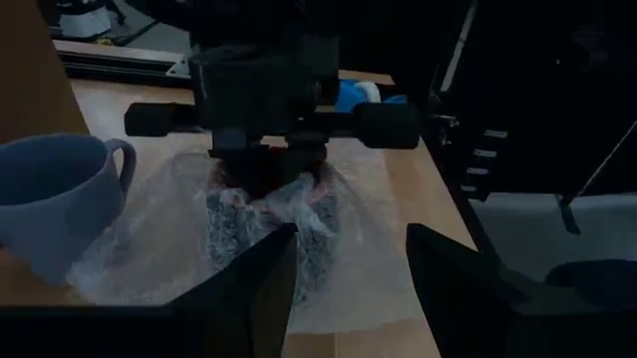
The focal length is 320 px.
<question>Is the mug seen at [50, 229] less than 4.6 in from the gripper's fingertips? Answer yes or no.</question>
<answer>no</answer>
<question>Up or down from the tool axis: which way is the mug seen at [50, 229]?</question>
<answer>down</answer>
